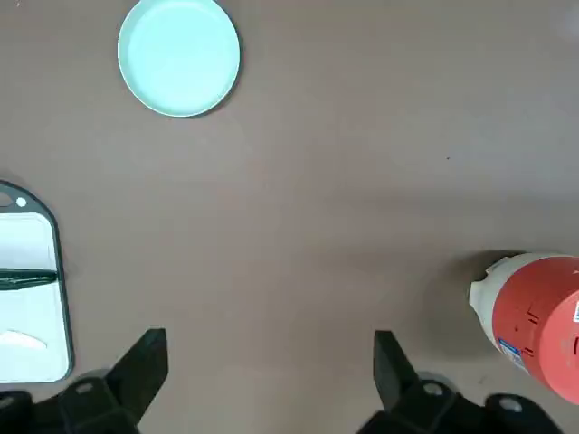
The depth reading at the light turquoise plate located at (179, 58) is 552 millimetres.
